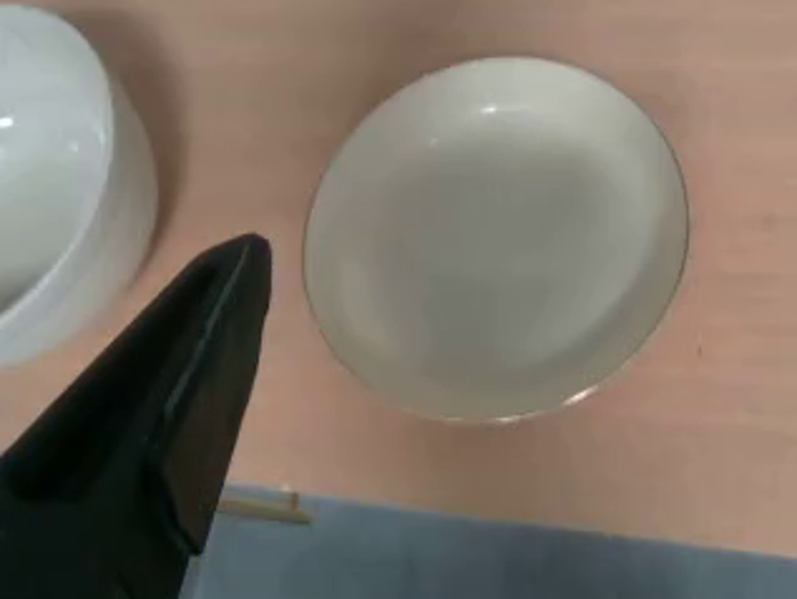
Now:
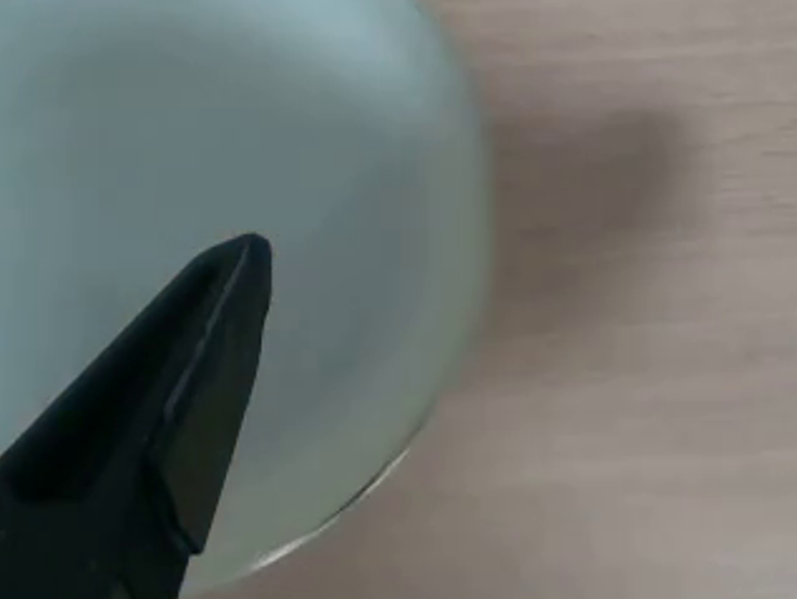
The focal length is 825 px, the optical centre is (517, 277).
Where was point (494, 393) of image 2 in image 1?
[668, 366]
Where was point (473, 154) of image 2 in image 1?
[675, 223]
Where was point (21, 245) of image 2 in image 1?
[413, 247]
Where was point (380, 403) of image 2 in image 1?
[601, 353]
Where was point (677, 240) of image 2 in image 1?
[796, 290]
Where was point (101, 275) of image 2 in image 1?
[452, 269]
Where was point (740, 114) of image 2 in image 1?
out of view
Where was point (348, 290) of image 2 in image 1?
[590, 295]
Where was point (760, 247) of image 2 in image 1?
out of view
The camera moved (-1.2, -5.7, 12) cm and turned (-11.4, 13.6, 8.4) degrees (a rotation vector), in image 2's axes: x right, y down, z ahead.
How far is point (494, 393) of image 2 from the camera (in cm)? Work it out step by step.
Same point in image 1: (668, 366)
Lens distortion: small
With the camera's turn undone = (668, 366) rotated by (11.4, -13.6, -8.4) degrees = (470, 193)
Disparity in y = 193 − 393 = -200 px
Pixels from centre = 193 − 277 = -84 px
Depth = (focal length × move down − pixels from centre × move ahead) / disparity = (825 × (-5.7) − (-84) × 12) / (-200) = (-4702.5 − (-1008)) / (-200) = -3694.5 / (-200) = 18.5 cm
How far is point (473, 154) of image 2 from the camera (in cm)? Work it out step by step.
Same point in image 1: (675, 223)
Lens distortion: small
With the camera's turn undone = (675, 223) rotated by (11.4, -13.6, -8.4) degrees = (457, 47)
Disparity in y = 47 − 154 = -107 px
Pixels from centre = 47 − 277 = -230 px
Depth = (focal length × move down − pixels from centre × move ahead) / disparity = (825 × (-5.7) − (-230) × 12) / (-107) = (-4702.5 − (-2760)) / (-107) = -1942.5 / (-107) = 18.2 cm
